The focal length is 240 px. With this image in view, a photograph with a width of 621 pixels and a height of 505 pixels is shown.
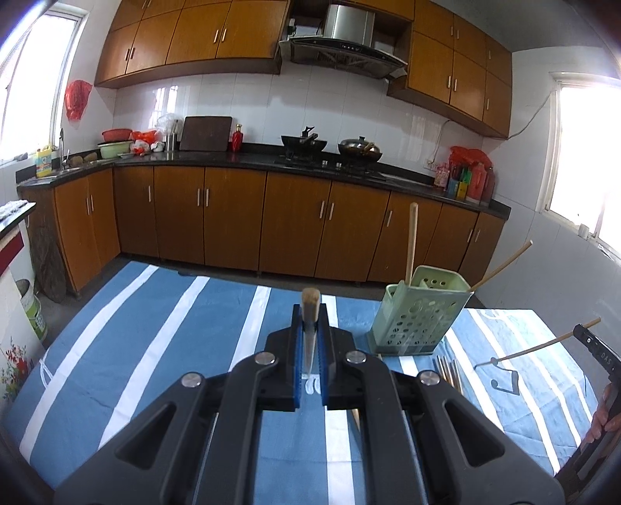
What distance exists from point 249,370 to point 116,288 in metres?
0.46

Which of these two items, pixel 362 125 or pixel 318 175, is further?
pixel 362 125

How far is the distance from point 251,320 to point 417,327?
0.27 meters

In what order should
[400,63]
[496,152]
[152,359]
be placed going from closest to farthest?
[152,359], [400,63], [496,152]

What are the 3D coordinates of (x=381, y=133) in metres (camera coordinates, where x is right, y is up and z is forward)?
(0.581, 0.980, 1.703)

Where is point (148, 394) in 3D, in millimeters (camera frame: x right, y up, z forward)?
(-202, -176, 208)

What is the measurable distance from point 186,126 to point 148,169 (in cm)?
58.1

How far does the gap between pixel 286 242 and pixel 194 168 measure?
73.2cm

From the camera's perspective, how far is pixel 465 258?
160.8 centimetres

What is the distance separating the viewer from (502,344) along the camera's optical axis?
1.266 feet

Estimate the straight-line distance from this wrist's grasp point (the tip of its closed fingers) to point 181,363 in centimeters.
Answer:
25.3

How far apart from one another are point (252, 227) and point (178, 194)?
1.712 feet

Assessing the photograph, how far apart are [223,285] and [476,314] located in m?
0.61

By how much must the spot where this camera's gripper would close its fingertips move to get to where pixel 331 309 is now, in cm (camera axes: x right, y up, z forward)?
(4.1, -7.0, 31.1)

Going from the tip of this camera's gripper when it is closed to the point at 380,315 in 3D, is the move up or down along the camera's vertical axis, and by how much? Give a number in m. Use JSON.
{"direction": "down", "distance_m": 0.061}

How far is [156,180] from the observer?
122.5cm

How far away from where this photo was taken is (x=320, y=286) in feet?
5.37

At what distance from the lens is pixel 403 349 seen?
0.35 m

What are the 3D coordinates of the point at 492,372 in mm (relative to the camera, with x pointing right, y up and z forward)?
(350, -227, 314)

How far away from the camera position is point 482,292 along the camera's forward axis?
1704 millimetres

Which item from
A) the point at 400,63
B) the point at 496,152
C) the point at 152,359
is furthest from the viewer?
the point at 496,152

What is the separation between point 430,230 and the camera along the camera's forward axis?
1.49 m

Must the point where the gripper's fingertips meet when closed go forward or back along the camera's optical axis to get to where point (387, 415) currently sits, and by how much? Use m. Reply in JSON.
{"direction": "back", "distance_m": 0.080}

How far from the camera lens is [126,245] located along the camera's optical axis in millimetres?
1403

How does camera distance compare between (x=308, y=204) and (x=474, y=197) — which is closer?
(x=308, y=204)

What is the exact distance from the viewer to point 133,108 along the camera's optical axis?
141.7cm
